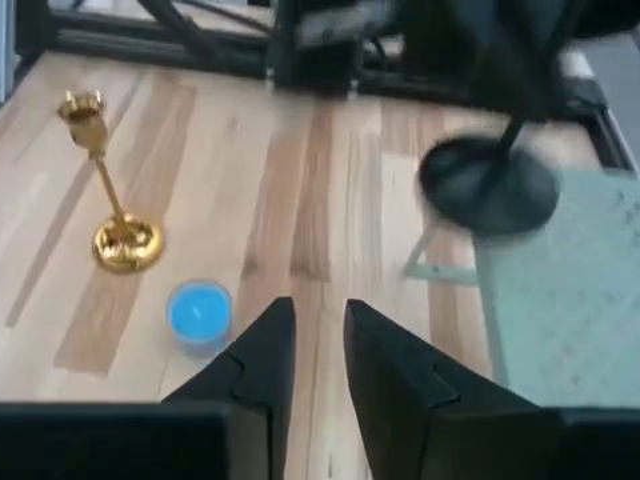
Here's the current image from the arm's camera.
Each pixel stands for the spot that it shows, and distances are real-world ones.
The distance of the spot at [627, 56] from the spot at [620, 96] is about 16.9 inches.
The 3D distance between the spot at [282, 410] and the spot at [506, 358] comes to 6.6 inches.
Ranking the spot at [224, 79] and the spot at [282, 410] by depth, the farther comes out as the spot at [224, 79].
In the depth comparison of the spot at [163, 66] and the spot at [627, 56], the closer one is the spot at [163, 66].
